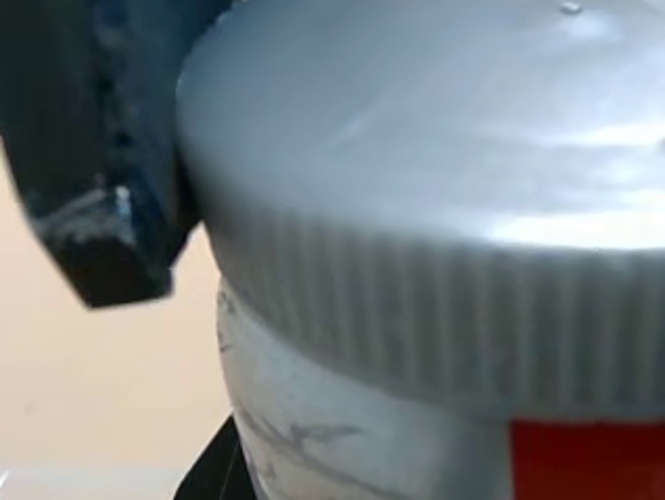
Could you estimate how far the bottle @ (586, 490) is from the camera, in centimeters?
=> Approximately 5.4 cm.
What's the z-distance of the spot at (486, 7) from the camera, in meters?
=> Somewhere near 0.067 m.
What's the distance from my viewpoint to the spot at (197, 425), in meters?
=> About 0.344 m from the camera.
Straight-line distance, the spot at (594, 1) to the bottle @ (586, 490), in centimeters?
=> Just about 3.9 cm.
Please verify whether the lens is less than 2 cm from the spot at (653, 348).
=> no
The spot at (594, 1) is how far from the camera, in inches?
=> The depth is 2.6 in.
